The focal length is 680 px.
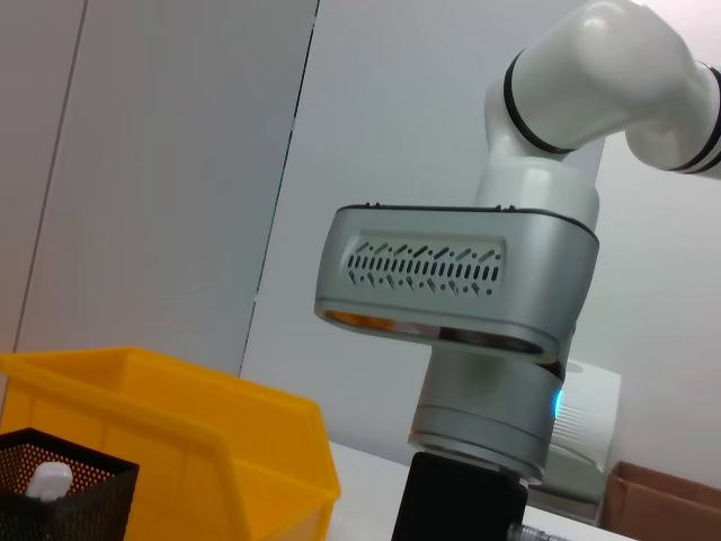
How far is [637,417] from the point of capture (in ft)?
9.684

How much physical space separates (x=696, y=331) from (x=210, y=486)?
2.905 m

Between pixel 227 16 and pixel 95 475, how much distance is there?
55.2 cm

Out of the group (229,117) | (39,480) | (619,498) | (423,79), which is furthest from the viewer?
(619,498)

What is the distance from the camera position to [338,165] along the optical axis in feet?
3.062

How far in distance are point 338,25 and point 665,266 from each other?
2.398 meters

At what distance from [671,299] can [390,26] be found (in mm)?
2408

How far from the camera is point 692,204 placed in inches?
113.24

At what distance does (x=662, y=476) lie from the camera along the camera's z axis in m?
2.906

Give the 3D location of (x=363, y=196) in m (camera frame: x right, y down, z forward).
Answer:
(0.013, -0.104, 0.922)

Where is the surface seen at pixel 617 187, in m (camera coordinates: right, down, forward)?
(1.131, -0.369, 2.958)

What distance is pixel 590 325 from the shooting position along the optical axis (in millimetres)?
3003

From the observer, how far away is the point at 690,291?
9.468 ft

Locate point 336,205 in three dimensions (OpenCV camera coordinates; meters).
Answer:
(-0.023, -0.093, 0.932)

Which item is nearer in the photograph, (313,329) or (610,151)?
(313,329)

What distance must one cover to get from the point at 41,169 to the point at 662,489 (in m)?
2.931

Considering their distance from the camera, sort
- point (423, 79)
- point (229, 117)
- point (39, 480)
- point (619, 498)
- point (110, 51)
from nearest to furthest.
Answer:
point (39, 480) < point (110, 51) < point (229, 117) < point (423, 79) < point (619, 498)

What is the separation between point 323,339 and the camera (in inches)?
36.71

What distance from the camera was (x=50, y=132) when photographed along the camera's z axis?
554 millimetres

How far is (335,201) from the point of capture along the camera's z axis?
0.933m

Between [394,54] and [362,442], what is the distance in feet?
1.697

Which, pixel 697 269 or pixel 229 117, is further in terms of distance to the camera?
pixel 697 269

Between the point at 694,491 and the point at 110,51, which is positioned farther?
the point at 694,491
